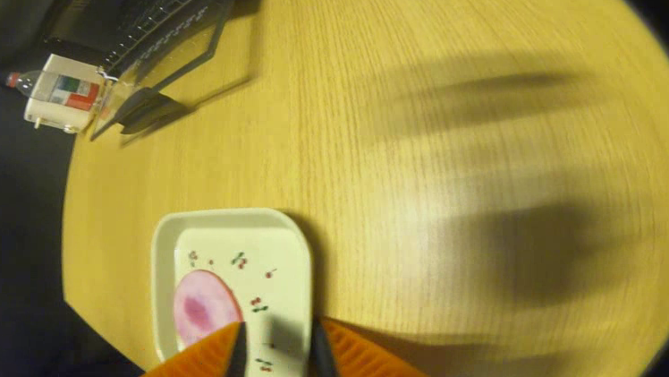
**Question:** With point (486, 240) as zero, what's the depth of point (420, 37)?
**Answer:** 0.030 m.

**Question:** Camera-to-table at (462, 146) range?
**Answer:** 0.123 m.

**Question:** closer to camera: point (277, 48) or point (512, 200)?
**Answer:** Point (512, 200).

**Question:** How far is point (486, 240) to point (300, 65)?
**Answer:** 0.159 m.

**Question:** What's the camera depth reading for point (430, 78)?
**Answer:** 0.135 m.

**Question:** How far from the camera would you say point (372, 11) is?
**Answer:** 0.158 m.

